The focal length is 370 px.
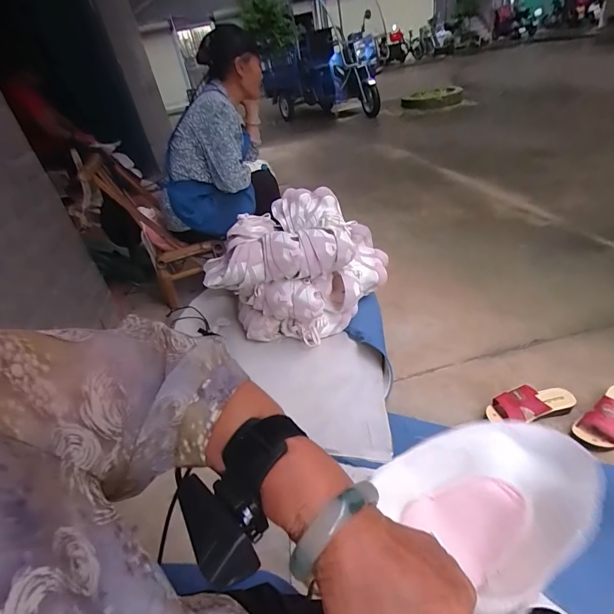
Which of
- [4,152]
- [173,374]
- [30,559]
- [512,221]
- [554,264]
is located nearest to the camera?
[30,559]

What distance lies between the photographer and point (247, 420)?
249 millimetres

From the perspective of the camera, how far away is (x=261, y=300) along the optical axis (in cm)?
115.0

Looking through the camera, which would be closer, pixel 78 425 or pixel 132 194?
pixel 78 425

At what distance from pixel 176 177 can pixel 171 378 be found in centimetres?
125.0

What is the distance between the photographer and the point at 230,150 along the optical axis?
49.21 inches

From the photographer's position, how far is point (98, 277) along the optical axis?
1.234m

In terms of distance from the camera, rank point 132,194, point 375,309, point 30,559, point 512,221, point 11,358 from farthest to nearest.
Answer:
1. point 512,221
2. point 132,194
3. point 375,309
4. point 11,358
5. point 30,559

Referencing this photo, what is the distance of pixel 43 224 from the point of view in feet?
3.559

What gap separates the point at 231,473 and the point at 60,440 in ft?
0.333

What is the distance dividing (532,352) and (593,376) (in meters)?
0.154

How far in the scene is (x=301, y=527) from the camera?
20.8cm

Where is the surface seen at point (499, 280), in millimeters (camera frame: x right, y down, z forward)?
(856, -116, 1660)

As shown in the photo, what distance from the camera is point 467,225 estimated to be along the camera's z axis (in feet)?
5.964

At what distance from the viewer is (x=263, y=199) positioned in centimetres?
152.6

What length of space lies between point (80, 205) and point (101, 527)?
263.0cm

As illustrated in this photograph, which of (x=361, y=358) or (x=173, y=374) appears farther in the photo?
(x=361, y=358)

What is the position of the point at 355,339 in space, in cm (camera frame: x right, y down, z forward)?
(15.0, 10.1, 116.3)

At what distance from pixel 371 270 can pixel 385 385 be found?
0.399 meters

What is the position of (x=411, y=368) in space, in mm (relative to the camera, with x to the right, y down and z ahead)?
(310, 181, 1108)

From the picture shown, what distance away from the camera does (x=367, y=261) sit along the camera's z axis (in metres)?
1.261

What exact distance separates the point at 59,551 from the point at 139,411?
10.1 cm

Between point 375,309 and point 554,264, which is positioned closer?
point 375,309
